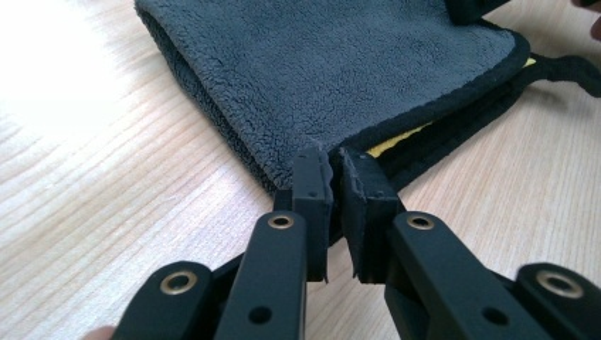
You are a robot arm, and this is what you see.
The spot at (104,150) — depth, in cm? 13.1 centimetres
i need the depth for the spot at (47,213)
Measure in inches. 4.4 inches
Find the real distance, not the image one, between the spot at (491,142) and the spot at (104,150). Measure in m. 0.195 metres
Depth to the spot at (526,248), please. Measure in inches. 5.3 inches
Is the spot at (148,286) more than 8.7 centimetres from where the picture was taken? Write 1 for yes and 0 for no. 0
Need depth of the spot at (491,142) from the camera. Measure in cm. 17.1 centimetres
